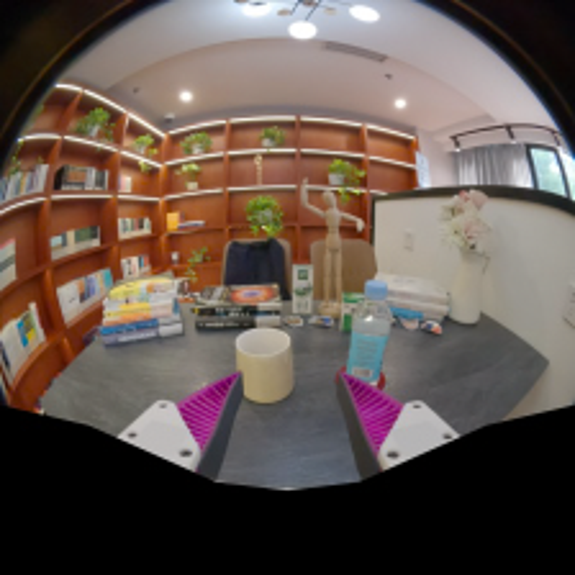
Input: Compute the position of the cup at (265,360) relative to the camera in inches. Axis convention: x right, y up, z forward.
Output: -1.2, -3.8, 10.9
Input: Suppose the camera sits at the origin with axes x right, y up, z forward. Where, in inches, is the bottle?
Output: 4.3, -1.7, 10.8
